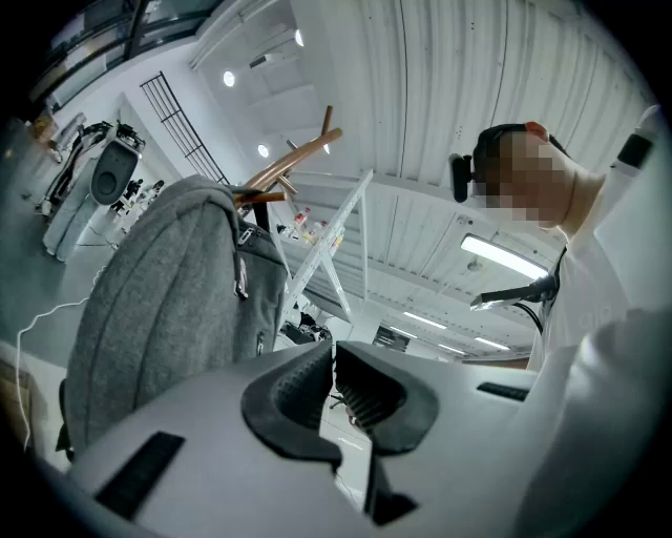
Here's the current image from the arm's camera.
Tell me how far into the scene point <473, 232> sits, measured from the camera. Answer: 5.1 ft
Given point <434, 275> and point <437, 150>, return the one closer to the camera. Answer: point <437, 150>
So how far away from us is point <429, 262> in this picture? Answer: 7.8 ft
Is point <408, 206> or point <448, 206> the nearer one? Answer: point <448, 206>
